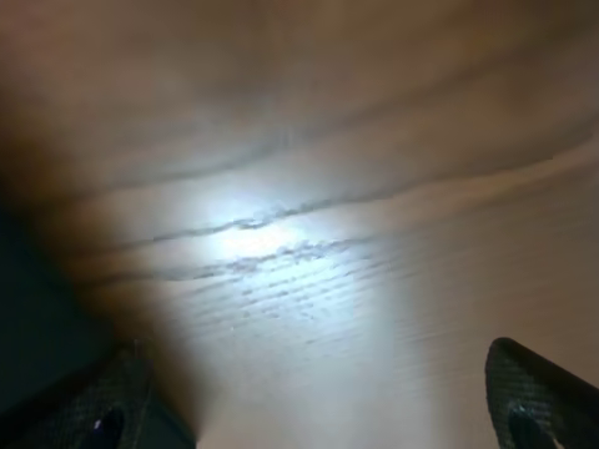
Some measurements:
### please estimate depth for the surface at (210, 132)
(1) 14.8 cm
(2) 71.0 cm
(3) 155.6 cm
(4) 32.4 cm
(1)

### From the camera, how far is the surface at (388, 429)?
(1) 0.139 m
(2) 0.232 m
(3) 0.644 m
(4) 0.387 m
(2)

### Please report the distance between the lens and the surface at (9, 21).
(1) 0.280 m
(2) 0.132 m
(2)

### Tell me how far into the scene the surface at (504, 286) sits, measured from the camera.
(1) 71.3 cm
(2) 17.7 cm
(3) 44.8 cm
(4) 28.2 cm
(2)

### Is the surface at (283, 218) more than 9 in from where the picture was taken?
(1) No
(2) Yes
(1)

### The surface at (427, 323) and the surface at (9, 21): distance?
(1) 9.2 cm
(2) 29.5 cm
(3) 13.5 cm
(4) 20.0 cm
(4)

